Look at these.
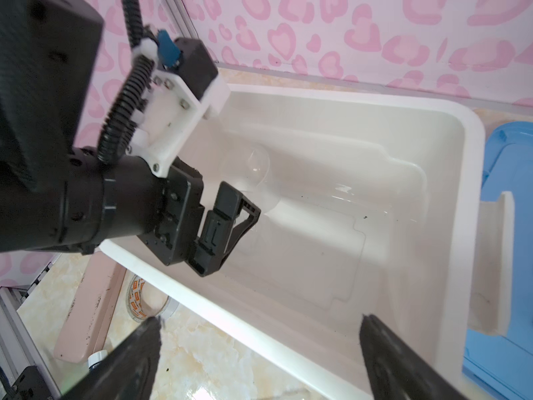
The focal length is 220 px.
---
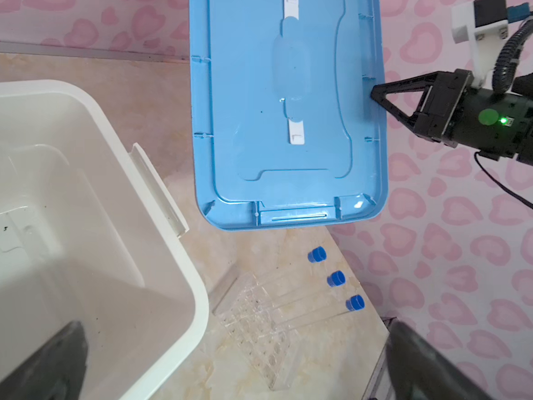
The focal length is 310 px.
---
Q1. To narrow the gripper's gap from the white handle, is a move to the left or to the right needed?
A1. Left

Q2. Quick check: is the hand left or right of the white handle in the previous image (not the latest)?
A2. Left

